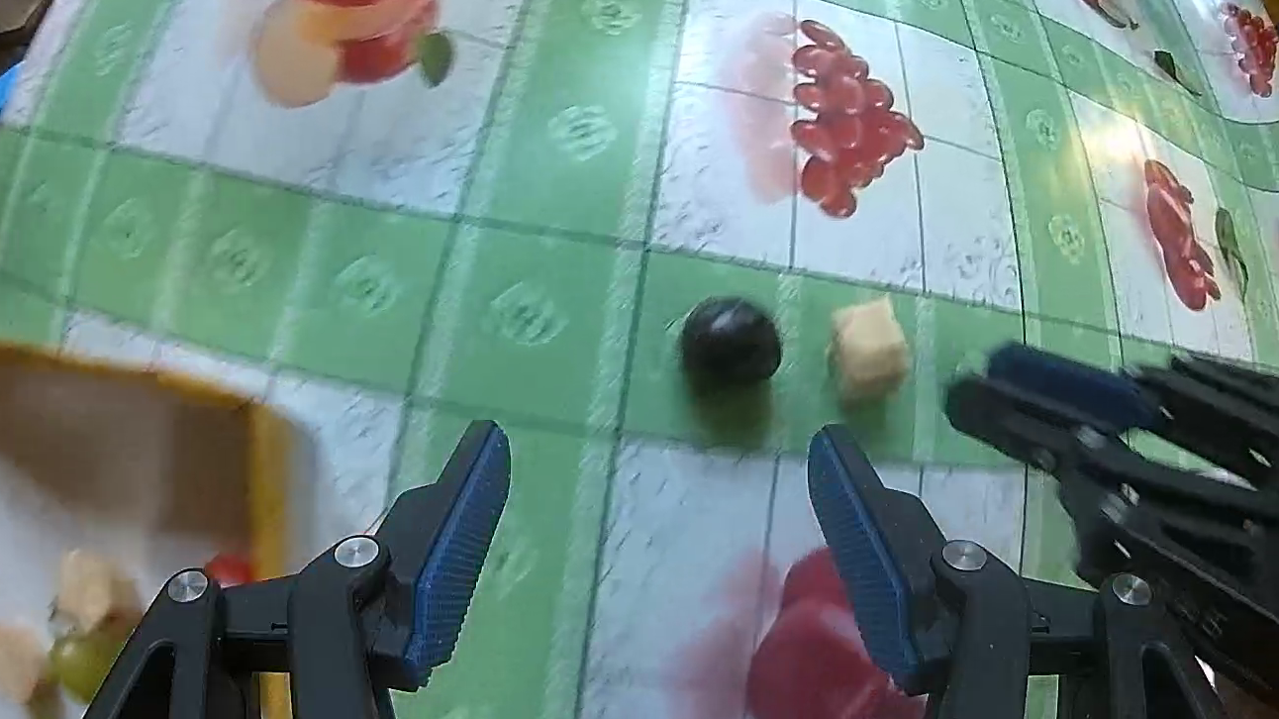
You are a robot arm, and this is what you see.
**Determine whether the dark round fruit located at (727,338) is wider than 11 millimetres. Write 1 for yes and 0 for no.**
1

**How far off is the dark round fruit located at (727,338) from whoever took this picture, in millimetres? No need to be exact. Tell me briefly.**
Somewhere near 162 millimetres.

